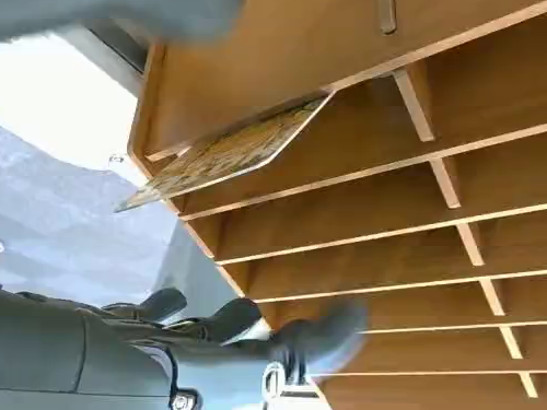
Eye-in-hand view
Q1. What's the range from the camera to point (257, 207)? A rough figure will do. Write numbers in words.
A1. Two hundred four millimetres.

Q2. Is it point (30, 191) or point (243, 281) that's closer to the camera?
A2. Point (243, 281).

Q3. Depth estimate for point (531, 90), please. A rough figure will do. Write numbers in words.
A3. One hundred thirty-four millimetres.

Q4. Point (3, 217) closer than point (116, 289)?
A4. Yes.

Q5. Distance of point (195, 105) from camera < 80 millimetres?
A5. No.

Q6. If you stretched a string from point (243, 281) straight to point (3, 217), how long would it be? A rough figure will do. Write numbers in words.
A6. Two thousand four hundred sixty-four millimetres.

Q7. Find the distance between point (195, 105) and point (116, 289). A rough figure will do. Write numbers in words.
A7. Three thousand three hundred six millimetres.

